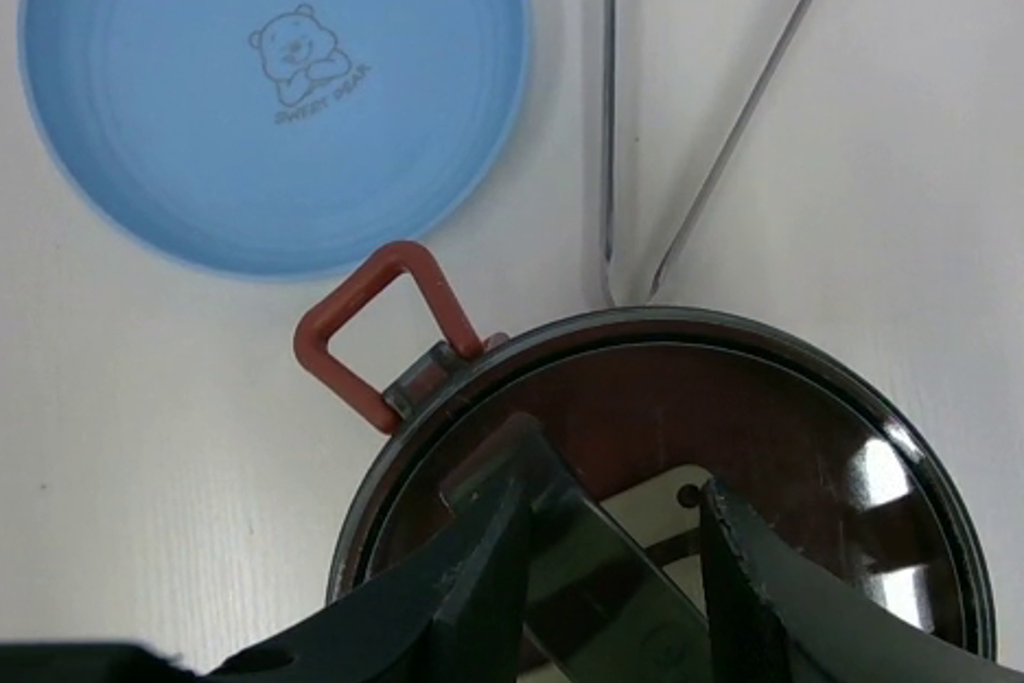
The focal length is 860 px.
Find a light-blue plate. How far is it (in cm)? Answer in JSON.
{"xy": [274, 55], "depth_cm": 35.4}
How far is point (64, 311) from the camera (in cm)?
35.0
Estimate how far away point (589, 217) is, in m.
0.361
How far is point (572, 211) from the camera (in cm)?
36.1
